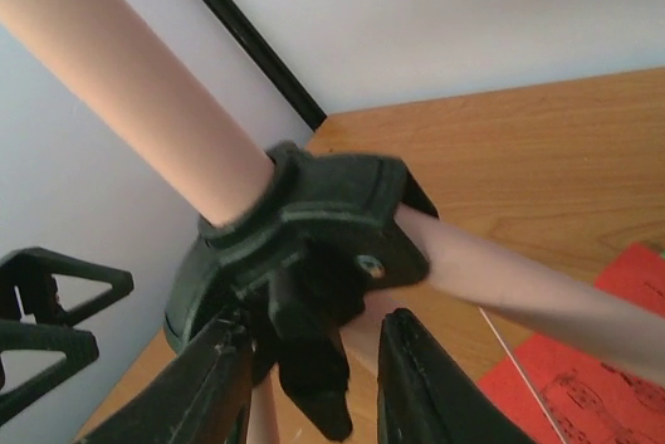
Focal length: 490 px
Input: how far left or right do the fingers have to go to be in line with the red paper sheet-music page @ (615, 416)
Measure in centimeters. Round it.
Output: right 17 centimeters
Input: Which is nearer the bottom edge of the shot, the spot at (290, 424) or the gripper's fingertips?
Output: the spot at (290, 424)
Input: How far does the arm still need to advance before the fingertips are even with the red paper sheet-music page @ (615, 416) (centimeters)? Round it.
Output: 11 centimeters
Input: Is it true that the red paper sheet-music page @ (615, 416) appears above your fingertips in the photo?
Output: no
